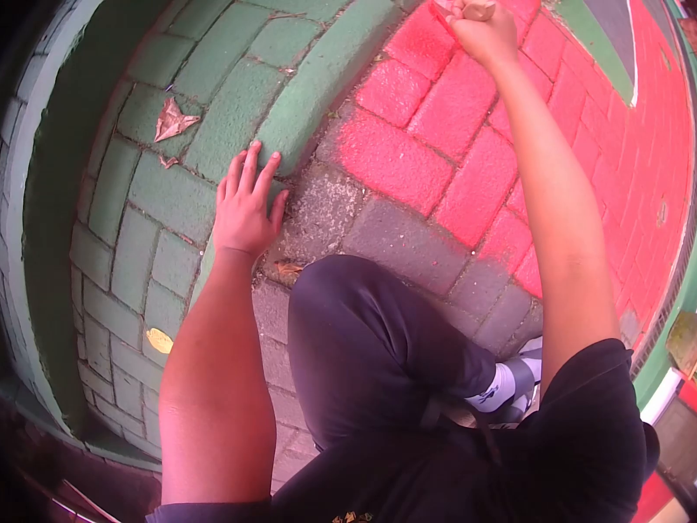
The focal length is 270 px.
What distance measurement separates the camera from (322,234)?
42.8 cm

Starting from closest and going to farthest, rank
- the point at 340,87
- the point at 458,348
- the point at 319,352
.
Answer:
the point at 319,352
the point at 340,87
the point at 458,348

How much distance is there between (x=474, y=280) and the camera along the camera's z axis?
0.46m

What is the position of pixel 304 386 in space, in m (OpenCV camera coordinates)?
(-0.066, 0.179, 0.353)

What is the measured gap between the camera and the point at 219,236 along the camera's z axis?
35.7 cm

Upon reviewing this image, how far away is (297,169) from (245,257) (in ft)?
0.50

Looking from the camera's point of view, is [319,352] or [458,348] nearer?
[319,352]

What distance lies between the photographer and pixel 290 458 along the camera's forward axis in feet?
1.91

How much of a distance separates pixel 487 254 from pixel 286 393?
1.600 feet

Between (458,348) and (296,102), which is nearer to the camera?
(296,102)

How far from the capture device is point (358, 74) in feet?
1.15

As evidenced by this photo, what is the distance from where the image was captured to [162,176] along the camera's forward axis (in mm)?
364

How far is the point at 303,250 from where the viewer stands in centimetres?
43.5

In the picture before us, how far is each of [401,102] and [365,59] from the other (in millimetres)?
94

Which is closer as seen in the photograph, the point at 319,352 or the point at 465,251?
the point at 319,352

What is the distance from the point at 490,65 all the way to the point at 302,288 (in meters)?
0.35

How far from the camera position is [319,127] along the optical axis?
0.37 meters

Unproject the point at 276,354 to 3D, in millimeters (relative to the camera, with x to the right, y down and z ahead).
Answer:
(-140, 176, 480)

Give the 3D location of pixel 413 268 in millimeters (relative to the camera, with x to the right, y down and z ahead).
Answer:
(109, 11, 442)

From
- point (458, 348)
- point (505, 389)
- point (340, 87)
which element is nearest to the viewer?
point (340, 87)

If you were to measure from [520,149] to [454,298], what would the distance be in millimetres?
303

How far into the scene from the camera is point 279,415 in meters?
0.53

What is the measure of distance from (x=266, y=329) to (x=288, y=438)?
330 mm
